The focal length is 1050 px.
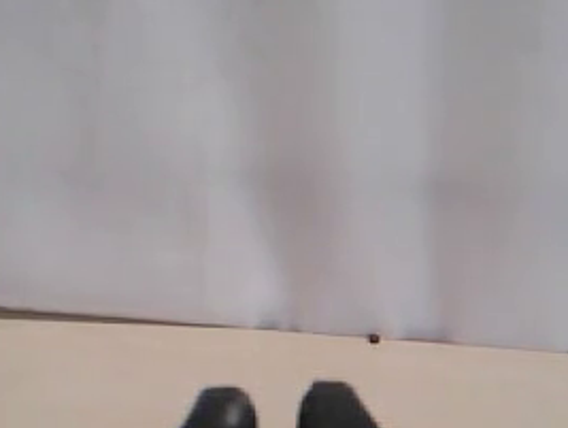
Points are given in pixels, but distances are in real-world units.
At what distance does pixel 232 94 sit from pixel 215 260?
12.0cm

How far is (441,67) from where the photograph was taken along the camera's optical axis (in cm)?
65.9

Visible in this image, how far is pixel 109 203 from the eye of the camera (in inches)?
28.30

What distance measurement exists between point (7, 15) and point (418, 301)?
333 mm

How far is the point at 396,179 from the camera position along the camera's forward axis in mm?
690

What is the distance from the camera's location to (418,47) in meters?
0.657

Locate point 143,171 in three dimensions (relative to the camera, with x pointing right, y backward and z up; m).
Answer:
(-0.095, -0.707, 0.029)

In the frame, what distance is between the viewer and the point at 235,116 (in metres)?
0.686

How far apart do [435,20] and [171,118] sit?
0.181 metres

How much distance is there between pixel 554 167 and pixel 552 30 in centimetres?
8.7

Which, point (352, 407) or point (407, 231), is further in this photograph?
point (407, 231)

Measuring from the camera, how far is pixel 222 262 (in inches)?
28.58

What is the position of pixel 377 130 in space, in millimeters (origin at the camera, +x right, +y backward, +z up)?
(60, -679, 53)

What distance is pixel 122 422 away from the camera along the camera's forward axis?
612 millimetres

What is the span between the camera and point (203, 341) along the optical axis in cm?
72.2

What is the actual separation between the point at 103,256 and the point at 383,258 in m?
0.197

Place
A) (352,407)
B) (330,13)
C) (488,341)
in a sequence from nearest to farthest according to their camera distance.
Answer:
(352,407), (330,13), (488,341)

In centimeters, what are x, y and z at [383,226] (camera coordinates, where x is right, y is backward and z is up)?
(6.7, -70.3, -0.9)

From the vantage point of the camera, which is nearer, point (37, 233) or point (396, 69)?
point (396, 69)

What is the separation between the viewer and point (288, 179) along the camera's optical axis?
0.698 metres

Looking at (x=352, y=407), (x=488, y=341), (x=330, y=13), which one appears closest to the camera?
(x=352, y=407)

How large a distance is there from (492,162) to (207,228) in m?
0.195
